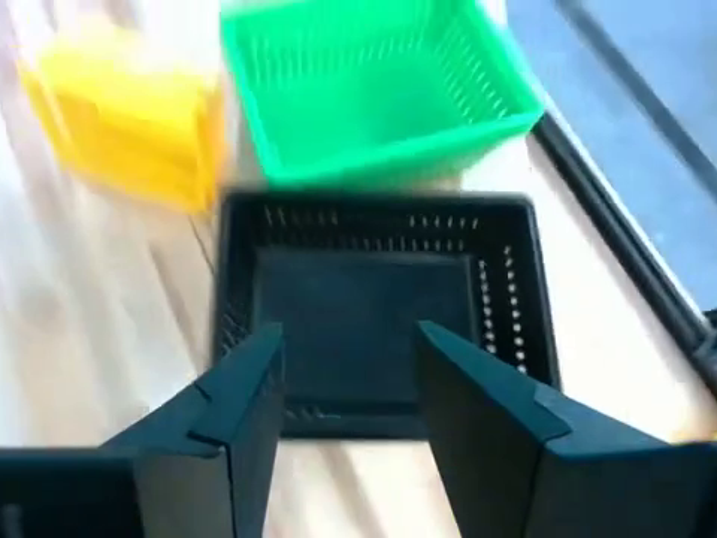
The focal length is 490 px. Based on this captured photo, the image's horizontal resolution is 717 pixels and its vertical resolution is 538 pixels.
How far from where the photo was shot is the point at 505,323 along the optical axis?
26.0 centimetres

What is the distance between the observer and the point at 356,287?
27.8cm

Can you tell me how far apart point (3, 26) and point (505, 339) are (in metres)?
0.590

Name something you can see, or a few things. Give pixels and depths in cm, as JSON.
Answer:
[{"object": "black basket", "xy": [378, 313], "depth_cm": 27.6}]

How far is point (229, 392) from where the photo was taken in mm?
71

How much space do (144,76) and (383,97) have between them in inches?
7.58

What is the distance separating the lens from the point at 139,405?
38.9 cm

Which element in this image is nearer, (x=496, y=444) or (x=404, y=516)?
(x=496, y=444)

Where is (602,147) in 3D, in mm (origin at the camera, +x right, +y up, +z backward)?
(817, 410, -1721)

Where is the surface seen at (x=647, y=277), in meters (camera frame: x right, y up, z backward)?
(0.267, -0.008, -0.478)

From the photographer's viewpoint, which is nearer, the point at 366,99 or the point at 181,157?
the point at 366,99

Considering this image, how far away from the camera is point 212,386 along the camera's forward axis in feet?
0.238

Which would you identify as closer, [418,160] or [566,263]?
[418,160]

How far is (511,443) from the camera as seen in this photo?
70mm

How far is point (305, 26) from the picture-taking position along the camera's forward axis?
286mm

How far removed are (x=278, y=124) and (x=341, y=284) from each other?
114 mm

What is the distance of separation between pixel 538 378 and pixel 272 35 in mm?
235

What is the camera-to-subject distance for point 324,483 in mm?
393
